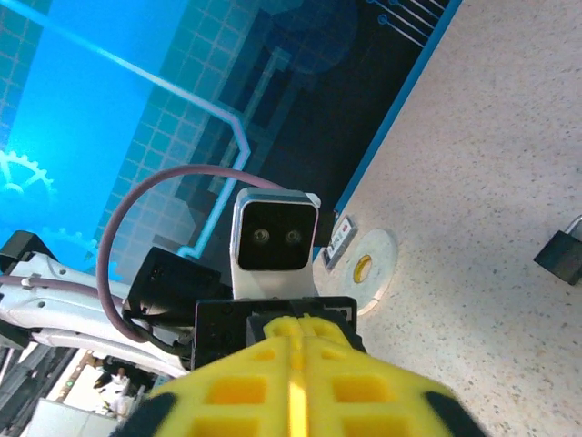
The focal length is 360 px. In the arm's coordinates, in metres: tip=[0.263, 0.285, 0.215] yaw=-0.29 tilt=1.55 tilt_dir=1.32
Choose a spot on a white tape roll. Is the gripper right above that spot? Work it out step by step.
White tape roll: pixel (368, 266)
Going straight down, the gripper lands: right of the image
Gap right in the image ~ -0.130 m
Gap up in the image ~ 0.334 m
Image right, in the arm's axes = (cos(yaw), sin(yaw)) = (cos(-0.29), sin(-0.29)) = (0.958, -0.286)
Image up, in the arm's axes = (-sin(yaw), cos(yaw)) = (0.286, 0.958)
Move = gap right * image right + gap up * image up = -0.130 * (0.958, -0.286) + 0.334 * (0.286, 0.958) = (-0.029, 0.357) m
Goal = tip + move = (0.263, 0.285) + (-0.029, 0.357) = (0.234, 0.642) m
Length of the move = sqrt((-0.029)**2 + 0.357**2) = 0.358 m
Lined up (within 0.02 m)? 0.358 >= 0.02, so no
